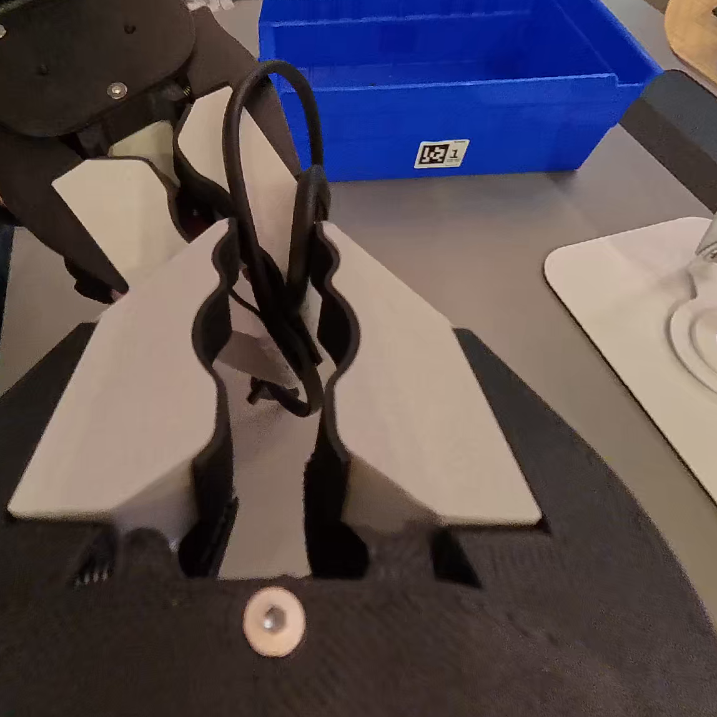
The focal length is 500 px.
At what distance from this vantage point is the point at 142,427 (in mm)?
72

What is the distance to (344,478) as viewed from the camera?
0.075 meters

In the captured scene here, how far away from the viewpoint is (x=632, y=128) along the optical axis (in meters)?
0.509

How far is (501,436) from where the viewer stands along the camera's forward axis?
0.081 m

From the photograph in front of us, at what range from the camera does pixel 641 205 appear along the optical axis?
45.7 cm

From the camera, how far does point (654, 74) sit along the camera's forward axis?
381 mm

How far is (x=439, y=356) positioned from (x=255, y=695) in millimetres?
58

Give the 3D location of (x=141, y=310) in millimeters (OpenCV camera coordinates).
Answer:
(-42, -9, 91)

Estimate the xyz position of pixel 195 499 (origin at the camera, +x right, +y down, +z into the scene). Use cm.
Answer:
(-2.4, 1.9, 7.3)

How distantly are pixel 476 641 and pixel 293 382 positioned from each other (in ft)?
0.324

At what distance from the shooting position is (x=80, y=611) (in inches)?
2.00

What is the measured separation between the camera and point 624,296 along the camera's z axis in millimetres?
403

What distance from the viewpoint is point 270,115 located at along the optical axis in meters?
0.149

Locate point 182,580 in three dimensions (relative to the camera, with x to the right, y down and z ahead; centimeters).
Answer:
(-1.9, 2.3, 5.5)
